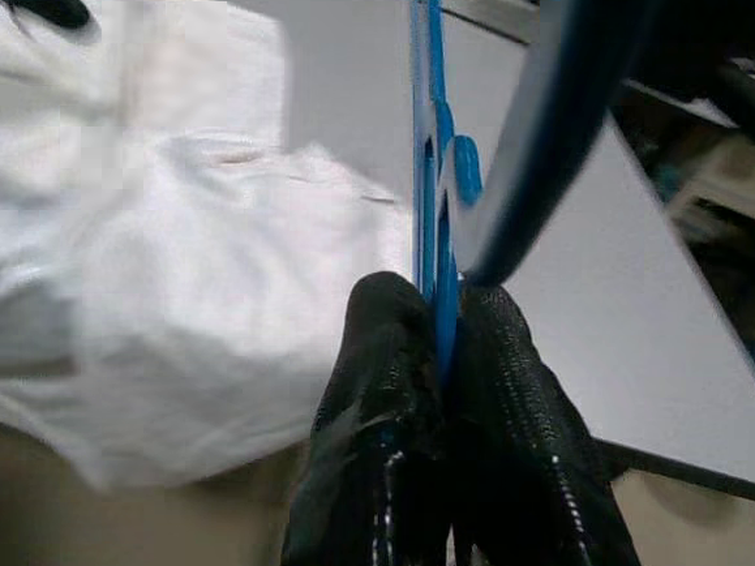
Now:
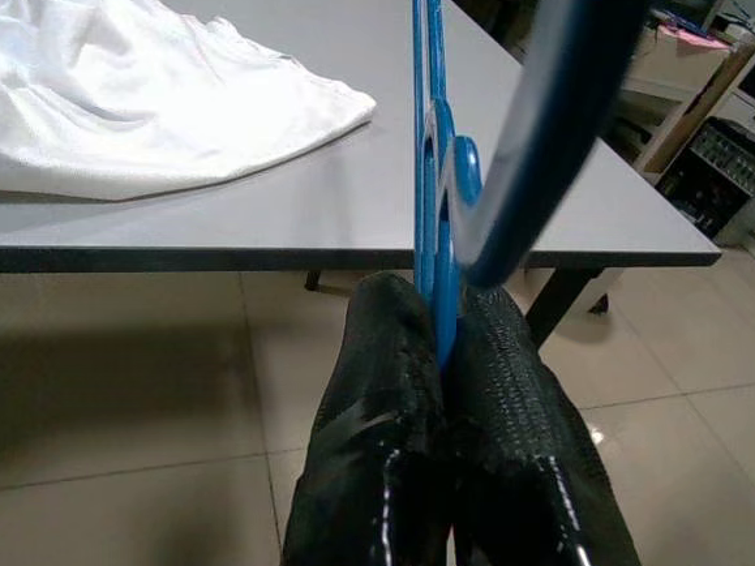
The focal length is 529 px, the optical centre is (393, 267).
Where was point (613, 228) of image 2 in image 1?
[672, 421]
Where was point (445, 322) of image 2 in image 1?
on the gripper
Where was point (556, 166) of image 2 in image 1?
on the gripper
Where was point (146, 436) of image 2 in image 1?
hidden
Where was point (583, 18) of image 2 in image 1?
on the gripper
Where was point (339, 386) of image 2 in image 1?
on the gripper
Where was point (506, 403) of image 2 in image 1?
on the gripper
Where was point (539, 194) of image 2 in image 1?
on the gripper
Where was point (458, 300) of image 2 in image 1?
on the gripper
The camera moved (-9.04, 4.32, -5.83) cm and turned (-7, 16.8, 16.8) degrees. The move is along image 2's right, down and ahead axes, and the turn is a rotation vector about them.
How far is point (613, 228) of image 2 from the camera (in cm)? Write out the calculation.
Same point in image 1: (672, 421)
Lens distortion: small
Corrected for the turn = (672, 421) rotated by (7, -16.8, -16.8) degrees = (513, 286)
Parallax in x = 513 - 613 = -100 px
Pixels from centre = 513 - 393 = 120 px
Depth = (focal length * move right - pixels from centre * move ahead) / parallax = (529 * (-9.04) - 120 * (-5.83)) / (-100) = (-4782.16 - (-699.6)) / (-100) = -4082.56 / (-100) = 40.8 cm
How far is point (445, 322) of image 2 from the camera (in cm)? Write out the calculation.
Same point in image 1: it moves with the camera, so can't triangulate
Estimated depth ≈ 7.2 cm
